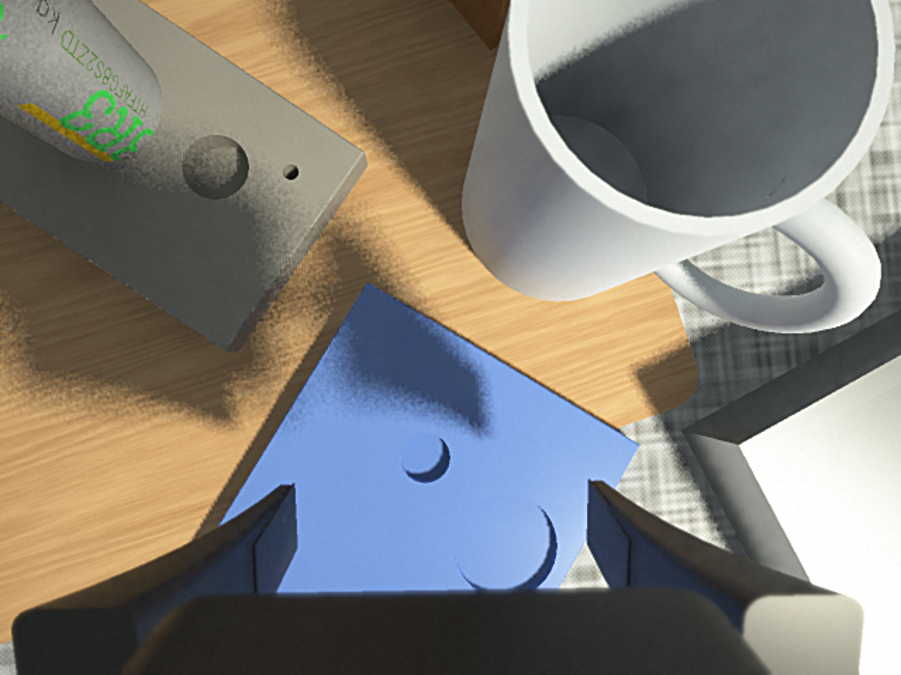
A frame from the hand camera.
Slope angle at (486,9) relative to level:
90°
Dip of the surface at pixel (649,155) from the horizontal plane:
90°
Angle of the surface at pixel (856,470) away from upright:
90°
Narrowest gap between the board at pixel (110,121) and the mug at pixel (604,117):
3 centimetres
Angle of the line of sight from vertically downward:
4°
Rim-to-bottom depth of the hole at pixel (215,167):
1 centimetre
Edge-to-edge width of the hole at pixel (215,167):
2 centimetres
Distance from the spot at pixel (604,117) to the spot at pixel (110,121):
15 centimetres
